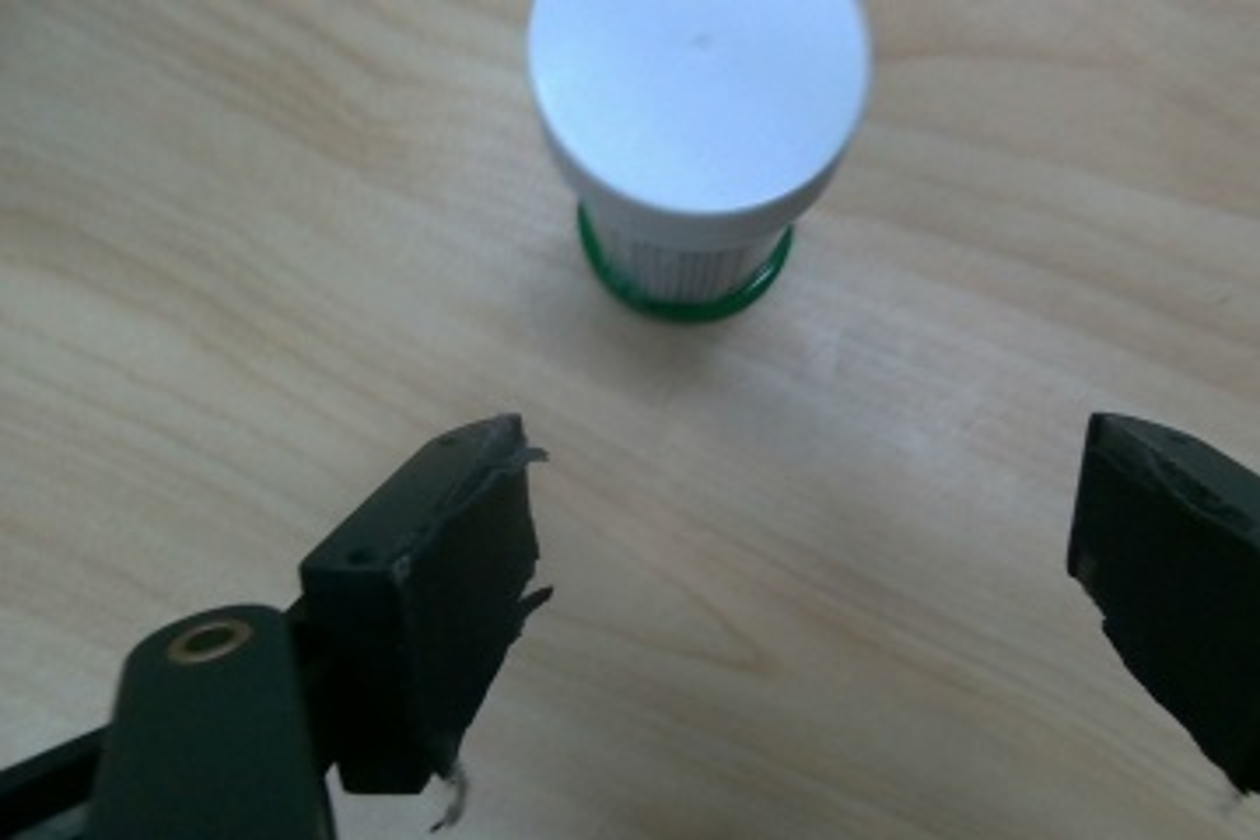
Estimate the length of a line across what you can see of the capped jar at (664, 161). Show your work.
Actual size: about 3.2 cm
Endpoints: (558, 161), (838, 161)
Size in pixels = 838 - 558 = 280 px
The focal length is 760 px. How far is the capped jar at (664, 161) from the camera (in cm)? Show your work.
Depth = focal length * actual size / size in pixels = 760 * 3.2 / 280 = 8.7 cm
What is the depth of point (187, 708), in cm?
5.4
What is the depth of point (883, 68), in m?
0.148
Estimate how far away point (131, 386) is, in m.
0.128
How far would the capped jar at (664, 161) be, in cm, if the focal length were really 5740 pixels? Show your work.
Depth = focal length * actual size / size in pixels = 5740 * 3.2 / 280 = 65.6 cm
